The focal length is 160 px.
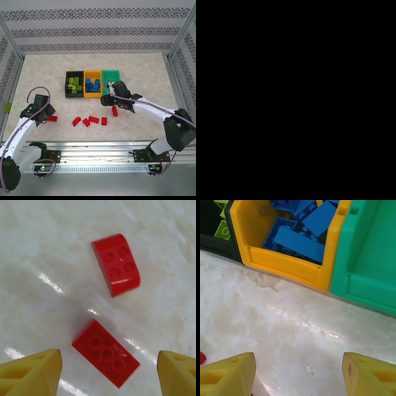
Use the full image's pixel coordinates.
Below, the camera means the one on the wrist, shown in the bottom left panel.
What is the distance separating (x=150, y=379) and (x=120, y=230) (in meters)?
0.17

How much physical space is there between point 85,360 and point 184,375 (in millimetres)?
124

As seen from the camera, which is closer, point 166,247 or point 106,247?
point 106,247

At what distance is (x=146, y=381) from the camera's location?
179mm

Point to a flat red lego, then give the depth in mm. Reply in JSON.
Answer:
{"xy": [105, 353], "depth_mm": 152}

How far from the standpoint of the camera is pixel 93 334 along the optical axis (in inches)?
5.92

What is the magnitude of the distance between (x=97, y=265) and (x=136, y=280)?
0.04 meters

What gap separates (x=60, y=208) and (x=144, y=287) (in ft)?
0.40

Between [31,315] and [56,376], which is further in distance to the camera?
[31,315]

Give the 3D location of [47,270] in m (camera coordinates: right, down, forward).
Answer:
(-0.051, -0.028, 0.167)

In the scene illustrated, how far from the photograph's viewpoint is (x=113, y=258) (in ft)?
0.52

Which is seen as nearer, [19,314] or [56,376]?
[56,376]

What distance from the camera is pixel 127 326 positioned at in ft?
0.58

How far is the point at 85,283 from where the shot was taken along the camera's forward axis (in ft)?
0.56

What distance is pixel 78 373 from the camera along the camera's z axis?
16.9 centimetres

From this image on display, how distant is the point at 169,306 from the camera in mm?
185

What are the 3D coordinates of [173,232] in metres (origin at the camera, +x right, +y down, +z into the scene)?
(0.091, -0.079, 0.187)

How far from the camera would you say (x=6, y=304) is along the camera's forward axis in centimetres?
16.1
